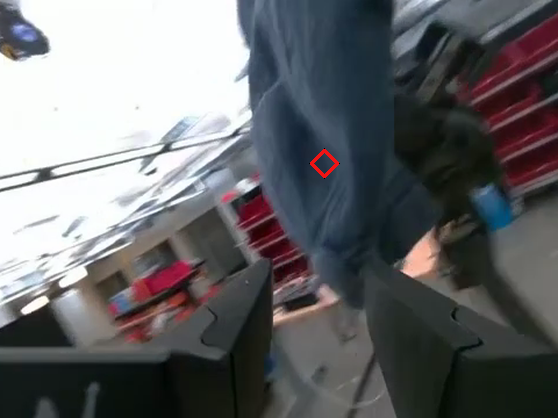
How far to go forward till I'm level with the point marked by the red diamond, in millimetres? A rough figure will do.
around 55 mm
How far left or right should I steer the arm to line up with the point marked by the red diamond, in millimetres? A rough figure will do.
right: 6 mm
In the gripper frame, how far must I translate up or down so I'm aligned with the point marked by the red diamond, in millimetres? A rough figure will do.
up: 22 mm
